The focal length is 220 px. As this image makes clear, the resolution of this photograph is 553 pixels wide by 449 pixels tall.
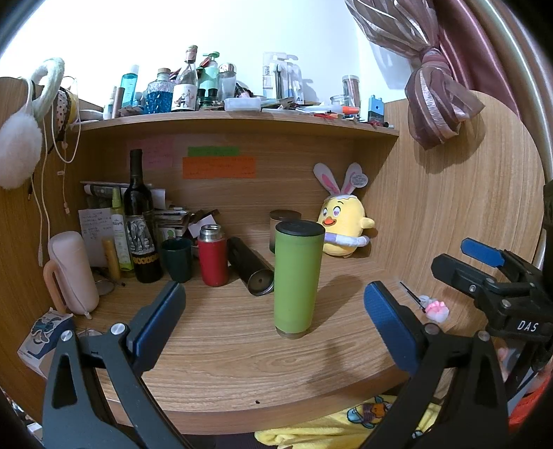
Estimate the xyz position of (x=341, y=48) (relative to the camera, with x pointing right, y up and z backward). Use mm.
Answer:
(236, 630, -555)

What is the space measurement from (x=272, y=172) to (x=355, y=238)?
11.84 inches

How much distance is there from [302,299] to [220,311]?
17.2 centimetres

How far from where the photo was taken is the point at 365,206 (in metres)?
0.622

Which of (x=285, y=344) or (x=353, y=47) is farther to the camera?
(x=353, y=47)

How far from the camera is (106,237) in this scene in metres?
0.392

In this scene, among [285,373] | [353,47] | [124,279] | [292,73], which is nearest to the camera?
[285,373]

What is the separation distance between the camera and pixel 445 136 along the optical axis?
0.262m

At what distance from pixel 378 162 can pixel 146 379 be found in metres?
0.696

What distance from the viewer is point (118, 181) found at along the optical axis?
0.502 metres

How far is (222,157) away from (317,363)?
542 mm

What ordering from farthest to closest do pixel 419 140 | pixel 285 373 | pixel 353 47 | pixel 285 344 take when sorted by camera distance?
pixel 353 47
pixel 419 140
pixel 285 344
pixel 285 373

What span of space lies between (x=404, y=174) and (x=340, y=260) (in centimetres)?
29.7

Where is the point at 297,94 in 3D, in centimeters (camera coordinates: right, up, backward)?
(6.1, 37.2, -53.7)

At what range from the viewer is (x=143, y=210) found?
38.7 cm

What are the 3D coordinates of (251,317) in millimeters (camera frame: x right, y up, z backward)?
(-45, -167, -361)

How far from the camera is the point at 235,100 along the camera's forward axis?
0.328 meters

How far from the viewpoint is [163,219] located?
1.527 ft

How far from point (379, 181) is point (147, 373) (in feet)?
2.180

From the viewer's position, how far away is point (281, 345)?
297 mm

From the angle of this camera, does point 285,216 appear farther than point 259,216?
No

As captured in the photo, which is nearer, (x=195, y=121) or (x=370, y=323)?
(x=370, y=323)

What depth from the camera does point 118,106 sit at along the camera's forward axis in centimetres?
30.8
